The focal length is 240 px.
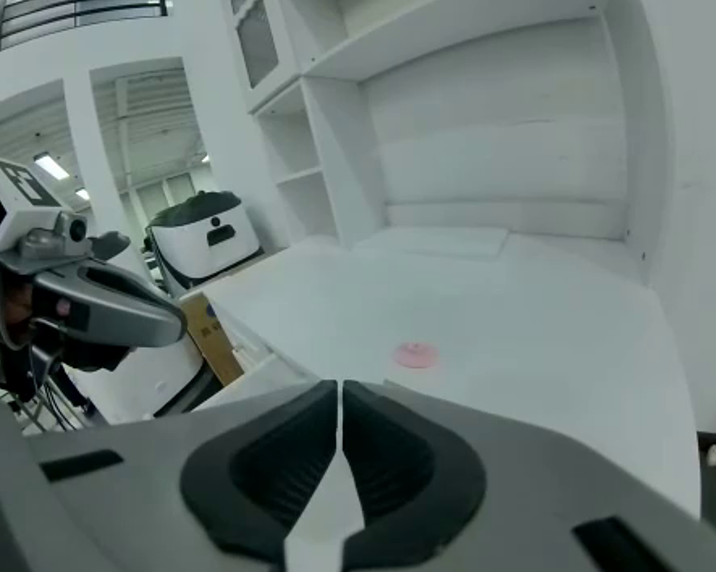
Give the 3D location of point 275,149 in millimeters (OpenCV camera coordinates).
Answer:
(-288, -481, 749)

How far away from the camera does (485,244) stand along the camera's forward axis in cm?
54.7

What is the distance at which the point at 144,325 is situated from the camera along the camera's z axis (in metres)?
0.12

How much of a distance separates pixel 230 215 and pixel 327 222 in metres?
0.65

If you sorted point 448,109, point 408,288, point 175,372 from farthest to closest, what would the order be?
1. point 175,372
2. point 448,109
3. point 408,288

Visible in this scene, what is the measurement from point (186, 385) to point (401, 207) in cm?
131.1

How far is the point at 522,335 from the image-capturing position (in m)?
0.30

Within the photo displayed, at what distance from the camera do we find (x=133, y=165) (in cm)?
285.1

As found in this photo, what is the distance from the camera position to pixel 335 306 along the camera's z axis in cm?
46.2

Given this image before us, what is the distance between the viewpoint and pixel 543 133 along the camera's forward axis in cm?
43.3

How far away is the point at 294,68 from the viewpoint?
47.0 cm

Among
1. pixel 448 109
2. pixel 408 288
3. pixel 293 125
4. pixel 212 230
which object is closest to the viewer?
pixel 408 288

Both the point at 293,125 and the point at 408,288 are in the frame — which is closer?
the point at 408,288

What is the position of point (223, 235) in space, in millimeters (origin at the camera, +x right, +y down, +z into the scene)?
(-731, -269, 1192)

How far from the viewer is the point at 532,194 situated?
1.706 ft

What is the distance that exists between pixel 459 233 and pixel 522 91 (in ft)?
1.30

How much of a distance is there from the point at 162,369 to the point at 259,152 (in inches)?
48.33

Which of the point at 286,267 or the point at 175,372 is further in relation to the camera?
the point at 175,372

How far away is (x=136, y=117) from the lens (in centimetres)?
190.3

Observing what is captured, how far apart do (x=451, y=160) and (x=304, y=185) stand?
52.7 centimetres

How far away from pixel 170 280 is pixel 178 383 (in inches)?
22.34

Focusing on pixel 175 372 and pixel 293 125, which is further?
pixel 175 372

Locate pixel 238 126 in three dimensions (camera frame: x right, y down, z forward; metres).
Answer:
(-0.711, -0.947, 1.173)
